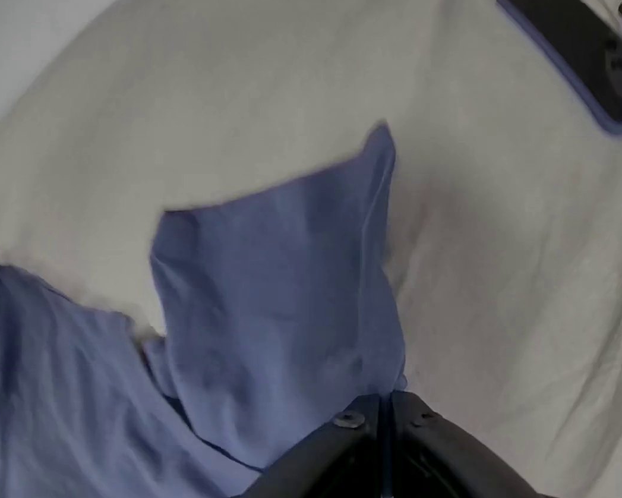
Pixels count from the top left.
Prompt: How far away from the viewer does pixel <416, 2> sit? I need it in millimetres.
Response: 217

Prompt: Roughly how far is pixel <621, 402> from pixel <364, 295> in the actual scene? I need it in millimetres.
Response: 143

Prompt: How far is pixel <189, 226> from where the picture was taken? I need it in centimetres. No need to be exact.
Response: 21

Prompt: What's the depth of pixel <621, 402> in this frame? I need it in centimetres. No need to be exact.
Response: 10

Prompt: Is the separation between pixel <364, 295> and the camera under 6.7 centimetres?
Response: No.

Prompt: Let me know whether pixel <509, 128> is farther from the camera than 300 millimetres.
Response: No.

